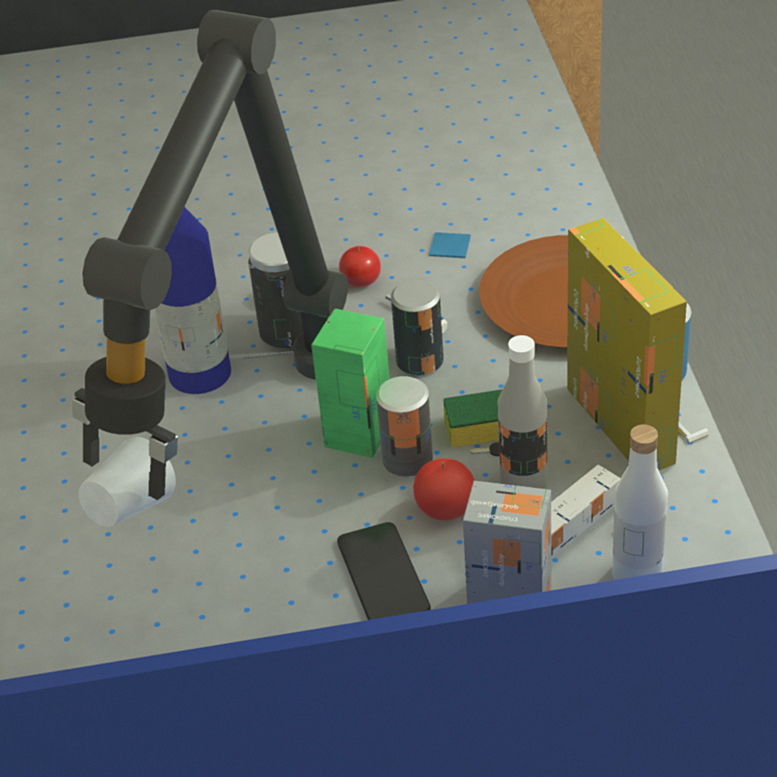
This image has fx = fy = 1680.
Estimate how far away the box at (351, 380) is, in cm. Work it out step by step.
Actual span ~ 19.4 cm
Edge pixels: (346, 310), (358, 454)
Span in the image = sqrt((358 - 346)**2 + (454 - 310)**2) = 144 px
Distance from the camera = focal length * actual span / span in the image = 1680 * 19.4 / 144 = 226.3 cm
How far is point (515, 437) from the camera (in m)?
2.056
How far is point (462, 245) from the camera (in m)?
2.514
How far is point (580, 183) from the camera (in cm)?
261.9
